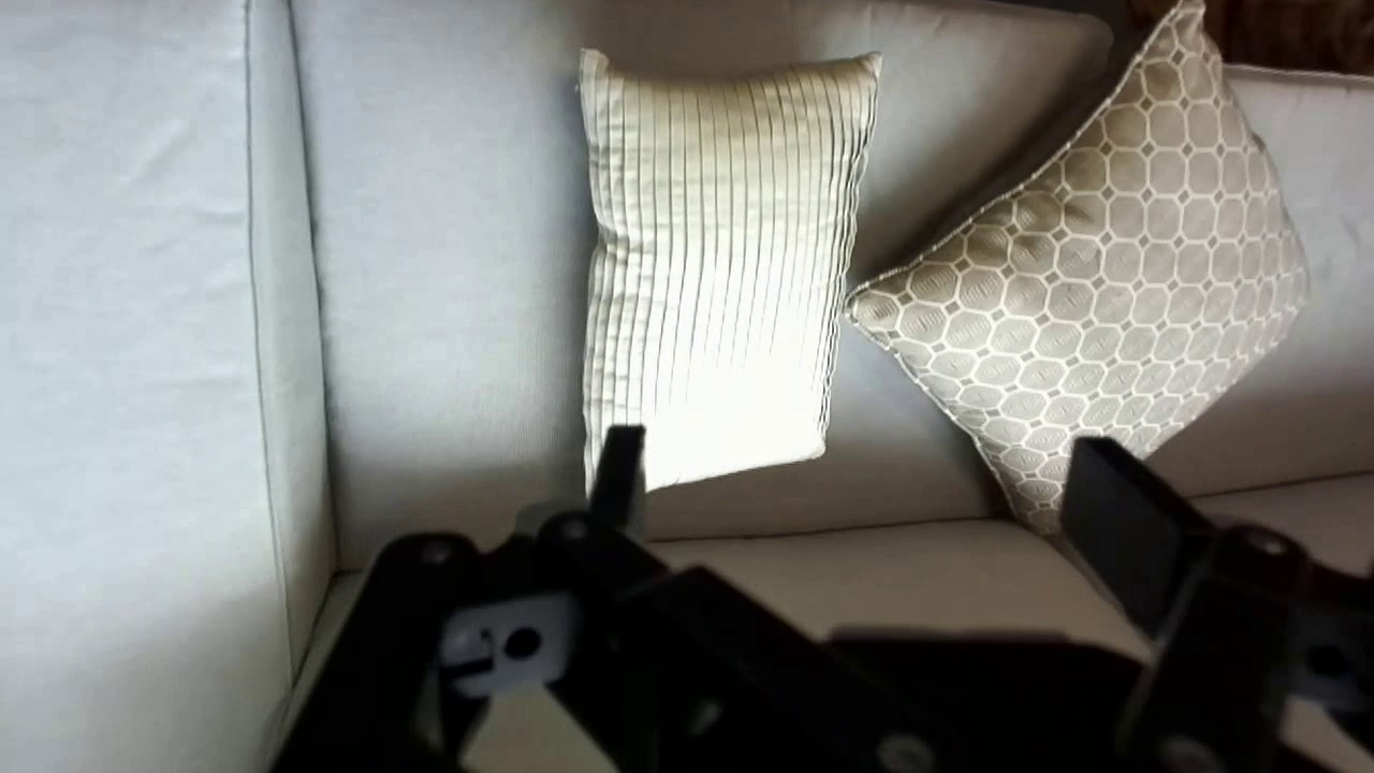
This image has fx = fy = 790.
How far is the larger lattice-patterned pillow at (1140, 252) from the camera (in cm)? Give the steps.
Real size ≈ 44.4 cm
Edges: (952, 420), (1263, 144)
Apparent size = √((1263 - 952)² + (420 - 144)²) = 416 px
Depth = focal length × real size / apparent size = 790 × 44.4 / 416 = 84.3 cm
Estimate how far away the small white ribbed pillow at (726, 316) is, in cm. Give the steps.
Real size ≈ 36.2 cm
Edges: (724, 474), (730, 79)
Apparent size = √((730 - 724)² + (474 - 79)²) = 395 px
Depth = focal length × real size / apparent size = 790 × 36.2 / 395 = 72.4 cm
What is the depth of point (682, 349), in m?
0.71
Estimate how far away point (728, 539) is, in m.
0.93
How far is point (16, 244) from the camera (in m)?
0.60
